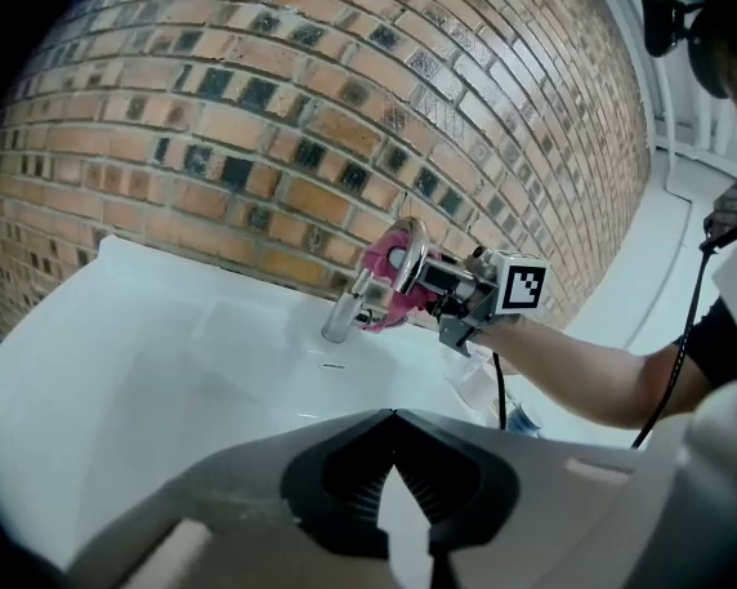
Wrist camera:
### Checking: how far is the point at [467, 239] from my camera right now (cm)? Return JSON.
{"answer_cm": 40.6}

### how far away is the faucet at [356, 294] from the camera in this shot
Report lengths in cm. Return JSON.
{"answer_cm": 33.5}

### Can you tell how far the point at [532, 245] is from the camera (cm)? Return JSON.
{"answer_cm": 45.3}

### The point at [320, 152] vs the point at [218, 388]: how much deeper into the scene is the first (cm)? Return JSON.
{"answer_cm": 4.0}

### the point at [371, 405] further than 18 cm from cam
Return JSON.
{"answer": true}

